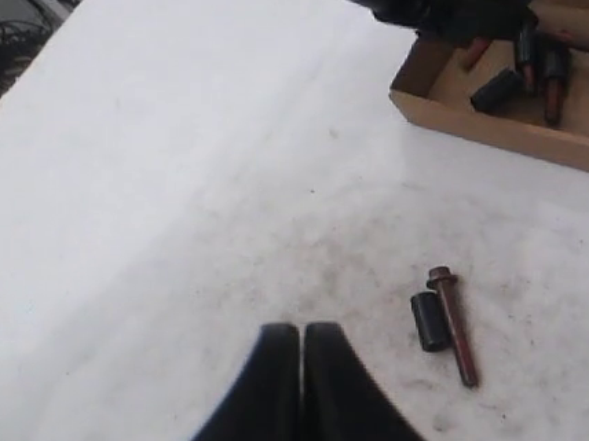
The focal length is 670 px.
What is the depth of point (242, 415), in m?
0.085
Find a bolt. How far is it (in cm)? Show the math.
Position in the image: (442, 279)
Edges: (437, 268), (478, 380)
Size in the image = √((478 − 437)² + (380 − 268)²) = 119 px
True size ≈ 7.1 cm
Depth = focal length × true size ÷ size in the image = 670 × 7.1 ÷ 119 = 40.0 cm
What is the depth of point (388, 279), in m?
0.463
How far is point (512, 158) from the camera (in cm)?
46.7
